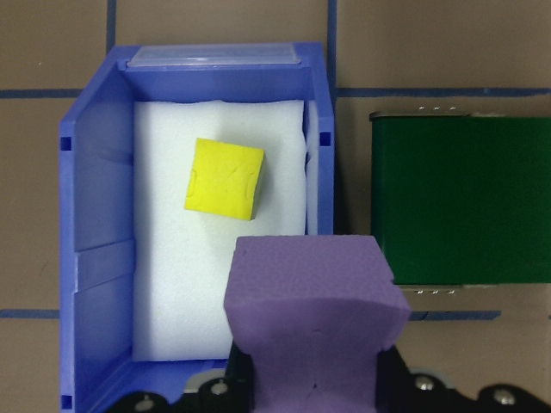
Prompt: is the spot at (330, 262) more distant from the lens than the spot at (112, 25)
Response: No.

Prompt: farther from camera: the spot at (48, 62) than the purple block seen at (310, 327)?
Response: Yes.

Prompt: What's the depth of the spot at (271, 13) in this frame? Measure in millimeters.
Response: 425 mm.

Prompt: Is the spot at (167, 389) nearer to the point the photo was taken from than the spot at (337, 84)?
Response: Yes.

Prompt: What's the distance from my viewpoint to the spot at (187, 95)? Measure in millimeters.
Response: 392 mm.

Prompt: Estimate how far the purple block seen at (310, 327) lies from the spot at (112, 25) in the physical scene. Measure in millimeters.
Response: 428 mm.

